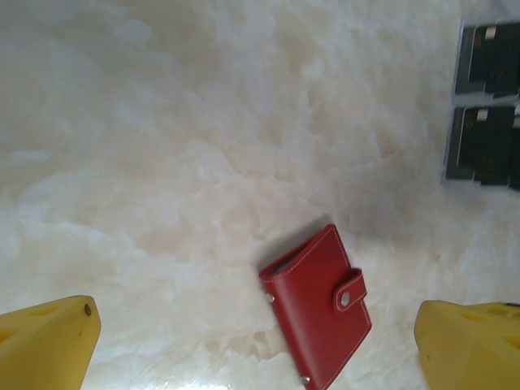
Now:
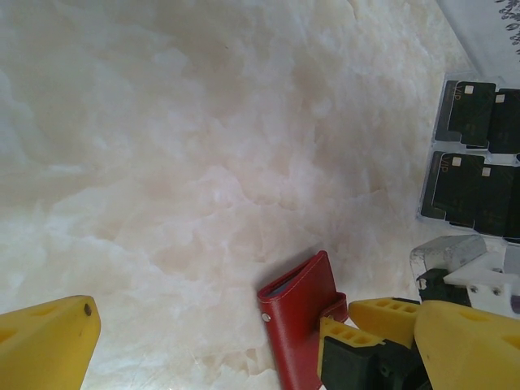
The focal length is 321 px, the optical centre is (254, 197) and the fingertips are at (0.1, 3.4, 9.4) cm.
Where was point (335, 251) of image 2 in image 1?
[347, 223]
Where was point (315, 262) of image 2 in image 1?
[321, 237]
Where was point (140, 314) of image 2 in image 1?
[130, 300]
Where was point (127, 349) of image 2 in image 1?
[119, 337]
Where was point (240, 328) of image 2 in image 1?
[245, 311]
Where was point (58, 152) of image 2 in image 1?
[20, 138]
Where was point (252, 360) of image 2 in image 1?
[262, 344]
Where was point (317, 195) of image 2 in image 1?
[318, 164]
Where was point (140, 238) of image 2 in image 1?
[120, 221]
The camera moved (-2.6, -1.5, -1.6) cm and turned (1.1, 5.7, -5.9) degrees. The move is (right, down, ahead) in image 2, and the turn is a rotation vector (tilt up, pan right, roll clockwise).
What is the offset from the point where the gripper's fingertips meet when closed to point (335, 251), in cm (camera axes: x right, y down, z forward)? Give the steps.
In image 1: (347, 223)
Lens distortion: small
Without the rotation = (347, 223) rotated by (-1.1, -5.7, 5.9) degrees = (310, 236)
Shift in x = 310 - 335 = -25 px
Pixels from centre = 310 - 254 = 56 px
Depth = (focal length × move right - pixels from centre × move ahead) / shift = (321 × (-2.6) - 56 × (-1.6)) / (-25) = (-834.6 - (-89.6)) / (-25) = -745 / (-25) = 29.8 cm
Right of the camera = (x - centre x) × depth / focal length = (335 - 254) × 29.8 / 321 = 7.5 cm
Down from the camera = (y - centre y) × depth / focal length = (251 - 197) × 29.8 / 321 = 5.0 cm
From the fingertips = (right, down, depth) - fingertips = (7.5, 5.0, 29.8) - (0.1, 3.4, 9.4) = (7.4, 1.6, 20.4) cm
Between the fingers? no
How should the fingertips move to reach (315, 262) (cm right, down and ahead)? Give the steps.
In image 1: (321, 237)
Lens distortion: small
Without the rotation = (321, 237) rotated by (-1.1, -5.7, 5.9) degrees = (284, 248)
Shift in x = 284 - 315 = -31 px
Pixels from centre = 284 - 254 = 30 px
Depth = (focal length × move right - pixels from centre × move ahead) / shift = (321 × (-2.6) - 30 × (-1.6)) / (-31) = (-834.6 - (-48)) / (-31) = -786.6 / (-31) = 25.4 cm
Right of the camera = (x - centre x) × depth / focal length = (315 - 254) × 25.4 / 321 = 4.8 cm
Down from the camera = (y - centre y) × depth / focal length = (262 - 197) × 25.4 / 321 = 5.1 cm
From the fingertips = (right, down, depth) - fingertips = (4.8, 5.1, 25.4) - (0.1, 3.4, 9.4) = (4.7, 1.7, 16.0) cm
Between the fingers? no
